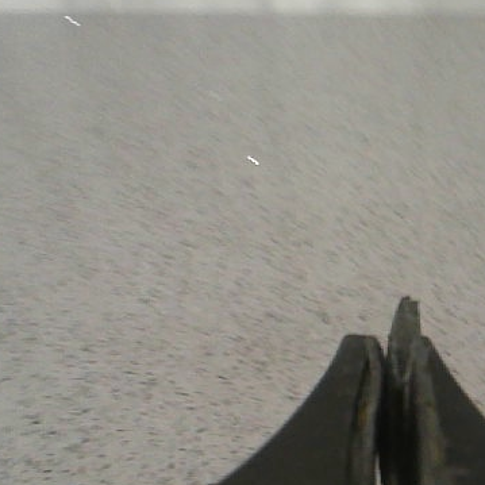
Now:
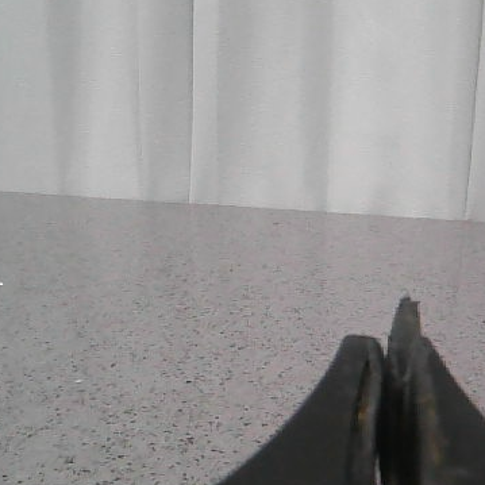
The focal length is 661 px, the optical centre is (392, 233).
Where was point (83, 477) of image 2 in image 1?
[51, 441]
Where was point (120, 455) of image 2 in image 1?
[85, 409]
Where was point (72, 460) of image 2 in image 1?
[37, 419]
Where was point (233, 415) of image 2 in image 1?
[193, 343]
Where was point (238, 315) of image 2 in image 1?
[187, 195]
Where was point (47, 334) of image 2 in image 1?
out of view
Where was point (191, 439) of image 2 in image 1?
[153, 381]
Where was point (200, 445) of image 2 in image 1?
[163, 387]
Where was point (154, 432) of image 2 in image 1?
[115, 375]
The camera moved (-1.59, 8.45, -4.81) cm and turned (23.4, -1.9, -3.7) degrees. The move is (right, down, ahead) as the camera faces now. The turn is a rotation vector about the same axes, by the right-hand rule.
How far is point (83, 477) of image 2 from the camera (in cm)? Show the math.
Same point in image 1: (51, 441)
Lens distortion: small
With the camera's turn undone = (51, 441) rotated by (-23.4, 1.9, 3.7) degrees = (-27, 765)
Shift in y = 765 - 477 = 288 px
Pixels from centre = 765 - 233 = 532 px
Depth = (focal length × move down - pixels from centre × move ahead) / shift = (661 × 8.45 - 532 × (-4.81)) / 288 = (5585.45 - (-2558.92)) / 288 = 8144.37 / 288 = 28.3 cm
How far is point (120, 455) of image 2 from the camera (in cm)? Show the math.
Same point in image 1: (85, 409)
Lens distortion: small
With the camera's turn undone = (85, 409) rotated by (-23.4, 1.9, 3.7) degrees = (25, 722)
Shift in y = 722 - 455 = 267 px
Pixels from centre = 722 - 233 = 489 px
Depth = (focal length × move down - pixels from centre × move ahead) / shift = (661 × 8.45 - 489 × (-4.81)) / 267 = (5585.45 - (-2352.09)) / 267 = 7937.54 / 267 = 29.7 cm
